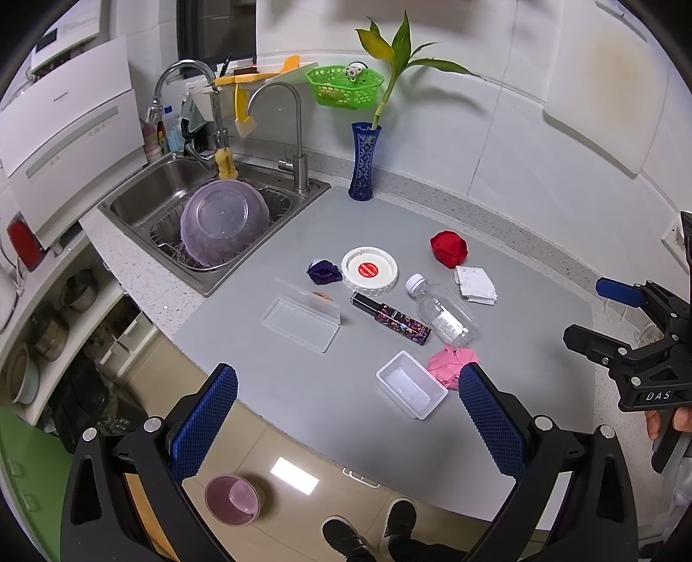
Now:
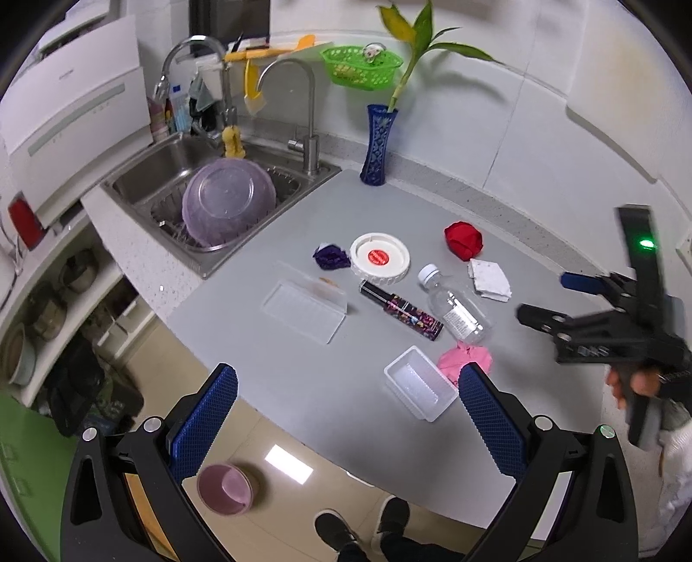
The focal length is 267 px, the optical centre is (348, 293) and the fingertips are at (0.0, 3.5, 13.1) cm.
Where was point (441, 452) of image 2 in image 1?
[434, 448]
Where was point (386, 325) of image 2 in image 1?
[377, 333]
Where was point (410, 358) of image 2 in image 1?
[401, 362]
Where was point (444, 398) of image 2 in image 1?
[435, 397]
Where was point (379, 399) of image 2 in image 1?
[374, 401]
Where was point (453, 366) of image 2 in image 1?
[441, 368]
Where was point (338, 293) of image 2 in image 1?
[332, 306]
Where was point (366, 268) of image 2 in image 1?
[357, 280]
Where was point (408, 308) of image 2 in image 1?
[397, 315]
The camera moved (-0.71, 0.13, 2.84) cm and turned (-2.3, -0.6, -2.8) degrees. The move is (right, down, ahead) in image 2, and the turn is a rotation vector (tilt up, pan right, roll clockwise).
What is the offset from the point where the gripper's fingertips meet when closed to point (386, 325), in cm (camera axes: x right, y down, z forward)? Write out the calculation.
In image 1: (377, 333)
Lens distortion: small
With the camera's turn undone = (377, 333) rotated by (2.3, 0.6, 2.8) degrees = (378, 324)
Shift in x = 378 − 386 = -8 px, too small to triangulate
Estimated depth ≈ 35.2 cm
Right of the camera ≈ 5.1 cm
Down from the camera ≈ 4.4 cm
From the fingertips = (right, down, depth) − fingertips = (5.1, 4.4, 35.2) − (0.0, 3.5, 13.1) = (5.1, 0.9, 22.1) cm
Between the fingers? no
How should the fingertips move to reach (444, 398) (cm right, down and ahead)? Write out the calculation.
In image 1: (435, 397)
Lens distortion: too large to triangulate
Estimated depth ≈ 28.7 cm
Right of the camera ≈ 11.5 cm
Down from the camera ≈ 12.6 cm
From the fingertips = (right, down, depth) − fingertips = (11.5, 12.6, 28.7) − (0.0, 3.5, 13.1) = (11.5, 9.1, 15.6) cm
Between the fingers? no
